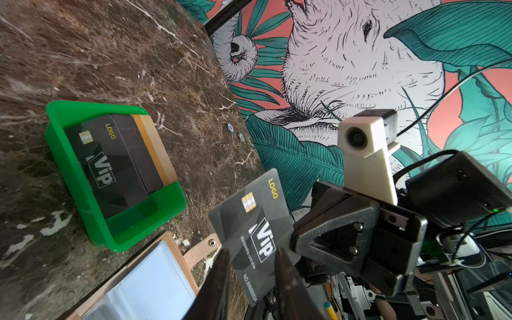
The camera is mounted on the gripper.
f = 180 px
Q1. How far are the tips of the gripper jaws from the black VIP card at (249,219), in cm? Use a full sentence.
A1. The straight-line distance between the gripper tips and the black VIP card at (249,219) is 2.9 centimetres.

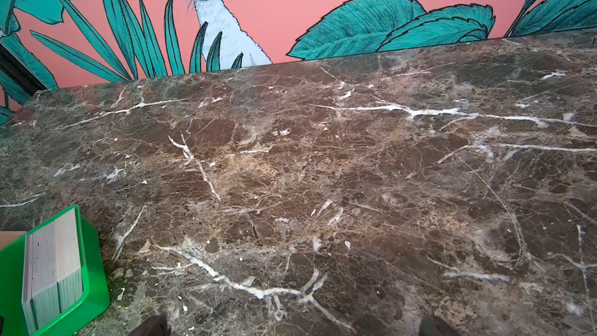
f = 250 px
Q2. How far are the tips of the gripper jaws from the tray at (90,263), in cm? Use a full sentence.
A2. The straight-line distance between the gripper tips and the tray at (90,263) is 25.7 centimetres.

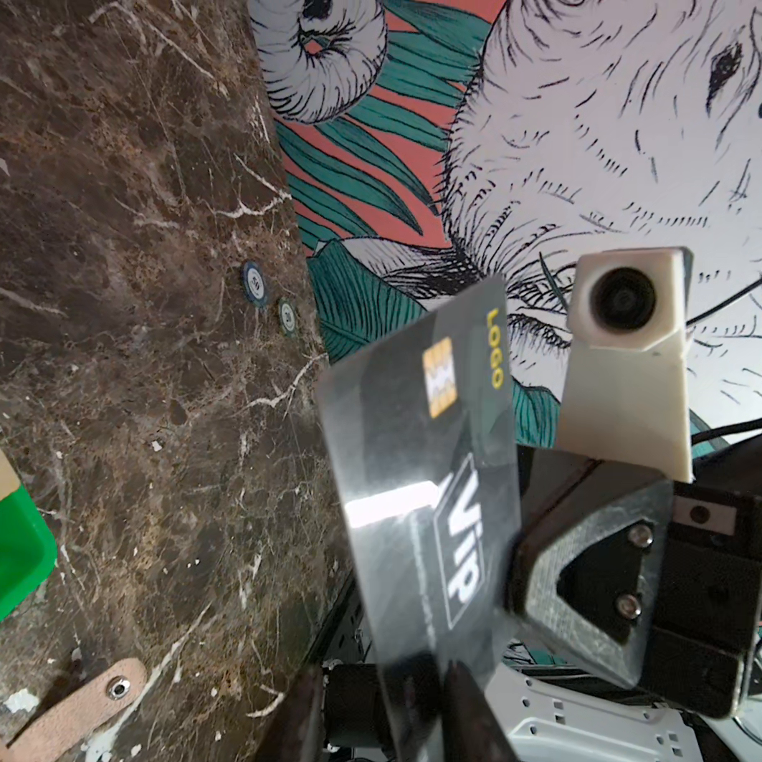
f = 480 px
Q3. How far are the tips of the gripper jaws from the green tray at (16,548), in cm? Use a full sentence.
A3. The straight-line distance between the gripper tips and the green tray at (16,548) is 16.9 centimetres.

